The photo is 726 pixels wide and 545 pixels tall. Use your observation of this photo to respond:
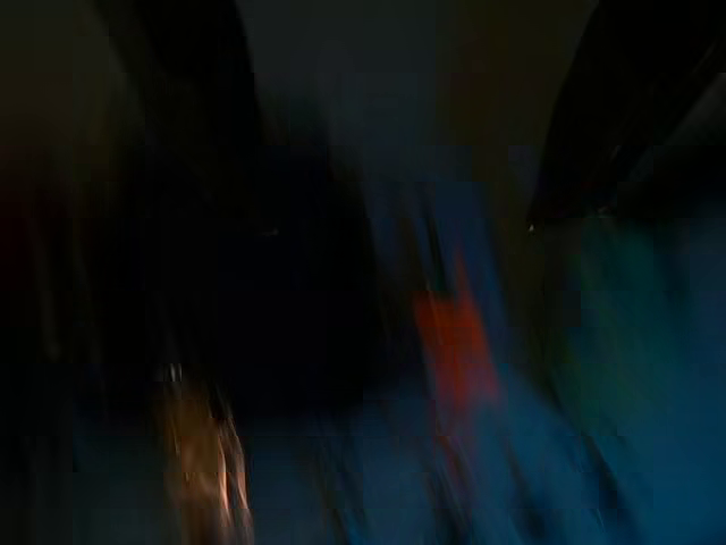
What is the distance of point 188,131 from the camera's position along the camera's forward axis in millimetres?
68
